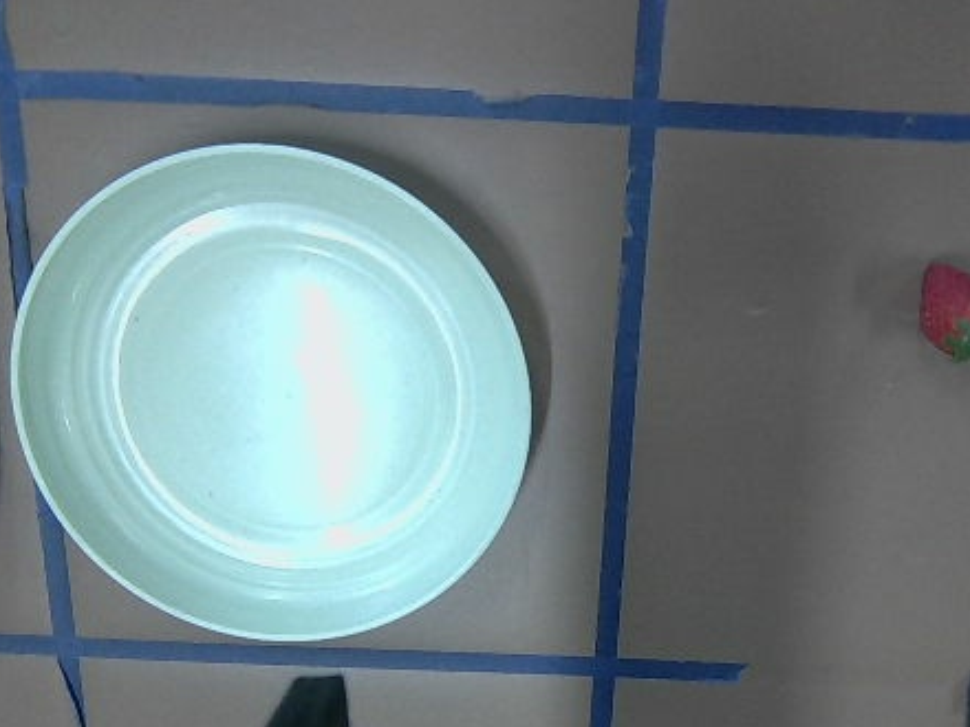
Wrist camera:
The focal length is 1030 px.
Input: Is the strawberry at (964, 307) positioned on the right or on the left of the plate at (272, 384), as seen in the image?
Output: Right.
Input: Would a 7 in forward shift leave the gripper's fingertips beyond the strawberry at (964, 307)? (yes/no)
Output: No.
